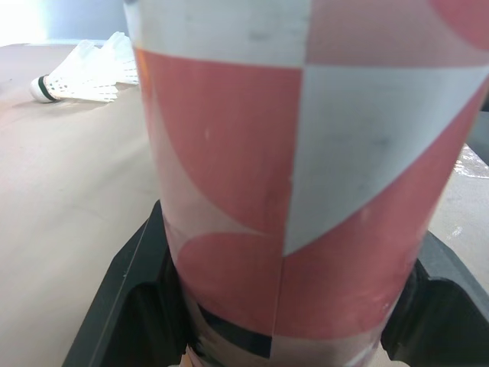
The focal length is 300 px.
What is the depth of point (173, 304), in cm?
6.2
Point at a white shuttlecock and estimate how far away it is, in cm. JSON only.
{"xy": [85, 76], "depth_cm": 29.0}
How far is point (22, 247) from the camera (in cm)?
12.4
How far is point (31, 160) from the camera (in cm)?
19.1
